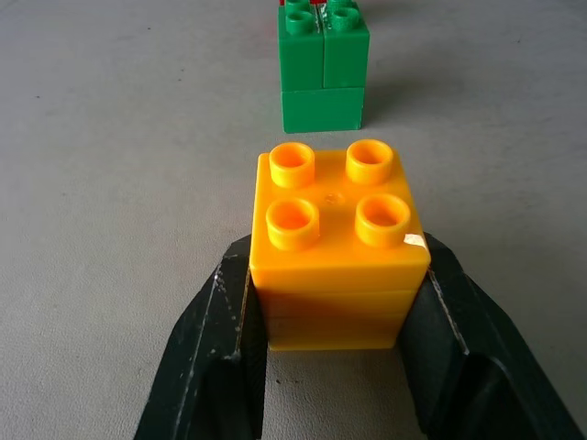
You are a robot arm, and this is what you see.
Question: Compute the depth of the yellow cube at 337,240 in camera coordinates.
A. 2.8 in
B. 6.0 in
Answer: A

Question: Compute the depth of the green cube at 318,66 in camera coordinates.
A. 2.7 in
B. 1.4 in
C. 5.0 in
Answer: C

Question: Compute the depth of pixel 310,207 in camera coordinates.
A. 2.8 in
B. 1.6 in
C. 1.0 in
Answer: A

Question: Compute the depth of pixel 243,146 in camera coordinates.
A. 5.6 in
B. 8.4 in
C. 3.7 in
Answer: A

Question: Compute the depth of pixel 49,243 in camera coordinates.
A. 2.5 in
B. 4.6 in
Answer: B

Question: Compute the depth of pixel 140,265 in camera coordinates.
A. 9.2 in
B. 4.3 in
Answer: B

